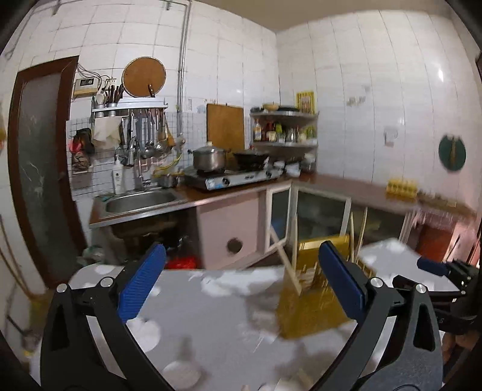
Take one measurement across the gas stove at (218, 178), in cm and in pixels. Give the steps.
True span ≈ 65.2 cm
Opposite edges: (184, 178), (267, 180)
Span in the image = √((267 - 184)² + (180 - 178)²) = 83 px
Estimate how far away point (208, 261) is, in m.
1.22
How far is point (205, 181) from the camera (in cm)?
114.6
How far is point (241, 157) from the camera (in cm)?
153.1
